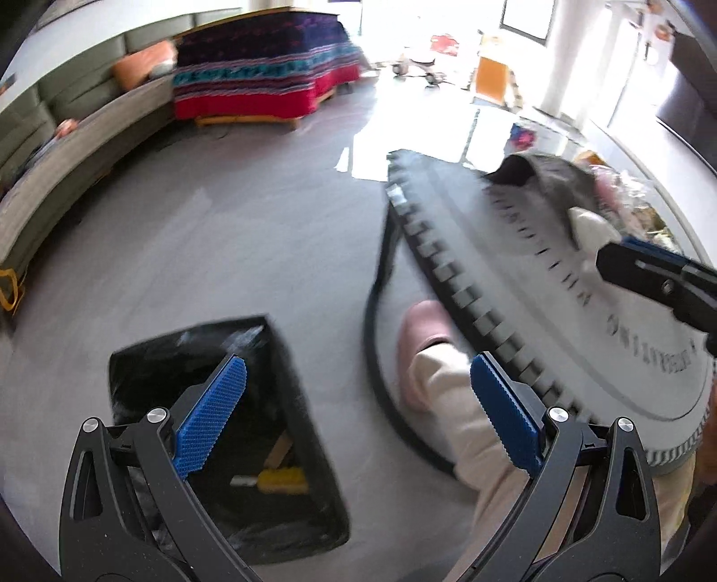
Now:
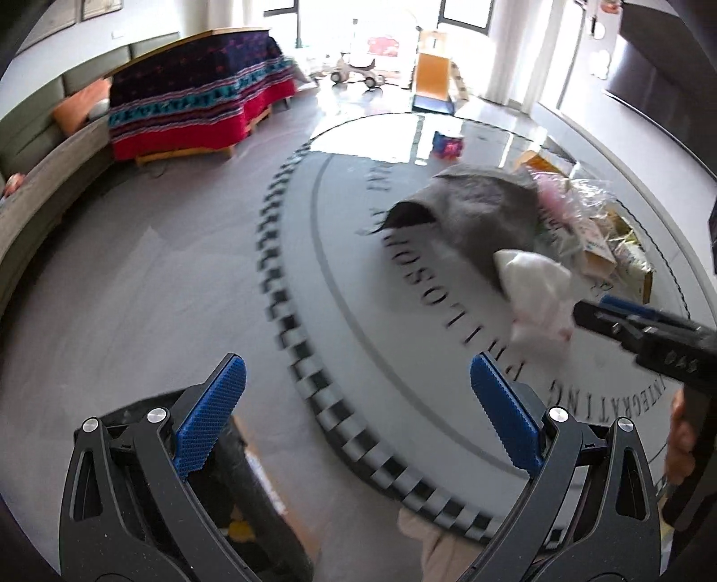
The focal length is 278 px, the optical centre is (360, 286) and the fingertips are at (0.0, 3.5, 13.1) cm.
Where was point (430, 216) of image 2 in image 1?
[531, 169]
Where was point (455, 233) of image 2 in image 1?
[546, 185]
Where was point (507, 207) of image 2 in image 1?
[577, 182]
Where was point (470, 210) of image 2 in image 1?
[553, 176]
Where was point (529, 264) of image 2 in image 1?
[594, 219]
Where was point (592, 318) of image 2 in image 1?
[632, 271]
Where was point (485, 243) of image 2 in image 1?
[564, 200]
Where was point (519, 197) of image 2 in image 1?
[584, 178]
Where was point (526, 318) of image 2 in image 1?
[591, 256]
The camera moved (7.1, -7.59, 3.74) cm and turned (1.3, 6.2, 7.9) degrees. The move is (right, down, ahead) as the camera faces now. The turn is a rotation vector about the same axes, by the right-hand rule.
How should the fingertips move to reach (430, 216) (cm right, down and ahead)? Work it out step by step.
Same point in image 1: (531, 169)
Lens distortion: too large to triangulate
Depth ≈ 26.6 cm
Right of the camera ≈ 7.1 cm
Down from the camera ≈ -7.1 cm
Offset = (right, down, depth) − fingertips = (7.1, -7.1, 26.6) − (0.0, 3.5, 13.1) = (7.1, -10.6, 13.5) cm
Between the fingers? no
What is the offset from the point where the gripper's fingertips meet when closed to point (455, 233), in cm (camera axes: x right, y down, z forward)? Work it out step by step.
Same point in image 1: (546, 185)
Lens distortion: too large to triangulate
Depth ≈ 19.9 cm
Right of the camera ≈ 7.3 cm
Down from the camera ≈ -4.0 cm
Offset = (right, down, depth) − fingertips = (7.3, -4.0, 19.9) − (0.0, 3.5, 13.1) = (7.3, -7.5, 6.8) cm
Between the fingers? no
